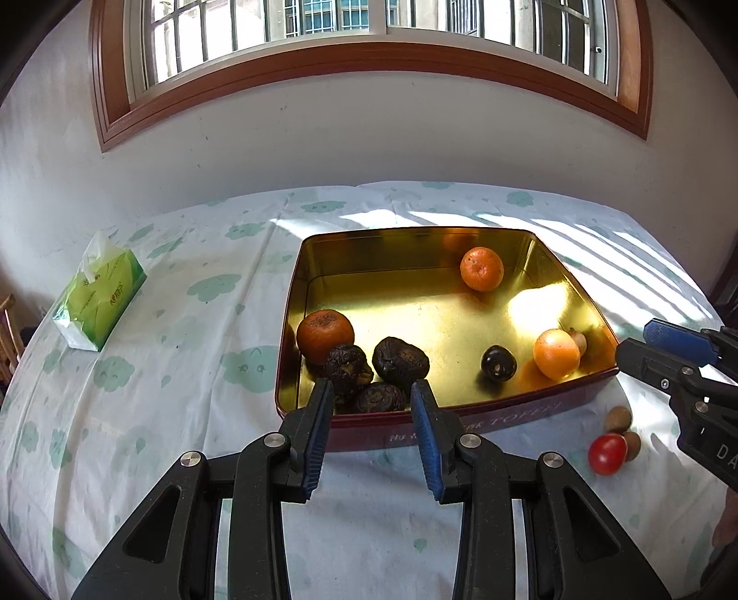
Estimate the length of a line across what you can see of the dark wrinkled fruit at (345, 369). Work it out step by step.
Physical size ≈ 3.3 cm
Edges: (336, 346), (356, 395)
Apparent size = sqrt((356 - 336)^2 + (395 - 346)^2) = 53 px
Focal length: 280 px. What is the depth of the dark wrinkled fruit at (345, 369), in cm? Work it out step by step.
Distance from the camera = focal length * physical size / apparent size = 280 * 3.3 / 53 = 17.4 cm
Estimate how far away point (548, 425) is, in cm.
16.3
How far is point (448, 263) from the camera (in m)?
0.286
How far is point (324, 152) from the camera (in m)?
0.534
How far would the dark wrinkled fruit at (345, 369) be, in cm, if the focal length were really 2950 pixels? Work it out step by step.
Distance from the camera = focal length * physical size / apparent size = 2950 * 3.3 / 53 = 183.7 cm
